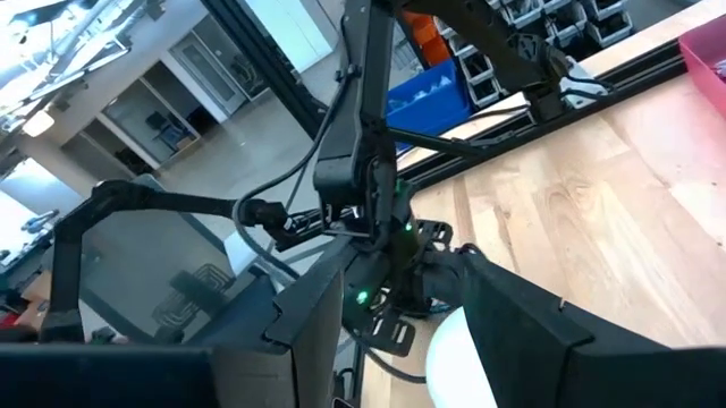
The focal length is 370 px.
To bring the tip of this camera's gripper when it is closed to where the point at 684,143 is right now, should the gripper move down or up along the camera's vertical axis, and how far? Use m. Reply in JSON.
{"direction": "up", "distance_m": 0.100}

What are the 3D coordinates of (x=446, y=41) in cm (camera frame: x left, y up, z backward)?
(-46.8, 95.5, -211.5)

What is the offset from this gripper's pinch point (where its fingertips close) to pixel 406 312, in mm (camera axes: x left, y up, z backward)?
(-36, -100, -306)

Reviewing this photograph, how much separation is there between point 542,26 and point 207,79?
184.41 inches

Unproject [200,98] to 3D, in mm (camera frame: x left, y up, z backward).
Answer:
(2369, 1571, -5278)

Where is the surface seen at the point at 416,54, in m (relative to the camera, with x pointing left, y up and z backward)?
(-0.366, 1.076, -2.597)

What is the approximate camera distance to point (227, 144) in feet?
16.988

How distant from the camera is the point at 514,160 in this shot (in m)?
0.630

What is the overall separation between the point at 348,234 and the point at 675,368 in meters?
0.312

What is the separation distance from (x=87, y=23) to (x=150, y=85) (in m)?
0.949

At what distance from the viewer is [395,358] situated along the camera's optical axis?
48.7 cm

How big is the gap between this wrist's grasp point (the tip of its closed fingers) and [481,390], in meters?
0.164

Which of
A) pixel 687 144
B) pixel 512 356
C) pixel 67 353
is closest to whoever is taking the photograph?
pixel 67 353

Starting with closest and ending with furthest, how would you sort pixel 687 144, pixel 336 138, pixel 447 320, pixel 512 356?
pixel 512 356
pixel 447 320
pixel 336 138
pixel 687 144

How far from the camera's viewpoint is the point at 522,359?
0.072 m

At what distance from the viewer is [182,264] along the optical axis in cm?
137.6

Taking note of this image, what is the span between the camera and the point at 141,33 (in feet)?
15.898

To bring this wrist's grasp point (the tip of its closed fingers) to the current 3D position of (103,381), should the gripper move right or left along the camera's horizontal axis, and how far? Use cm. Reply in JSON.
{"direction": "left", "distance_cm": 3.6}

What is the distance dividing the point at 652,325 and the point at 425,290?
0.708 ft

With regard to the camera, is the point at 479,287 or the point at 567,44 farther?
the point at 567,44

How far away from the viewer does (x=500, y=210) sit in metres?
0.567

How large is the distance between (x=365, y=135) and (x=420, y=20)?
2427mm

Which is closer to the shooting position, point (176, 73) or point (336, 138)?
point (336, 138)

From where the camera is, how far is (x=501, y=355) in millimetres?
81

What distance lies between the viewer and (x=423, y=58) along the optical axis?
258.1cm

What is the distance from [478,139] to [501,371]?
0.670 m

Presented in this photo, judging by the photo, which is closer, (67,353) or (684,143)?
(67,353)
